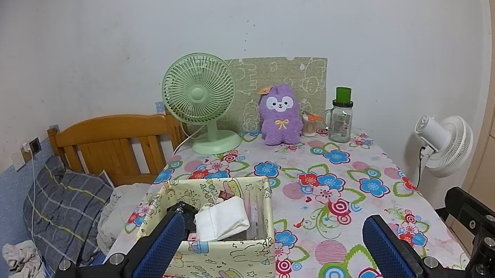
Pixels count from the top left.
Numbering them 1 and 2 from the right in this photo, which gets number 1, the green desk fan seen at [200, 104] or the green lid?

The green lid.

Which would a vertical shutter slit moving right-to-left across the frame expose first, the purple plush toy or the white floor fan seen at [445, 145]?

The white floor fan.

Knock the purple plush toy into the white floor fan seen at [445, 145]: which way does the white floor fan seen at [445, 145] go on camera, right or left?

Right.

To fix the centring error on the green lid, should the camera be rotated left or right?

Right.

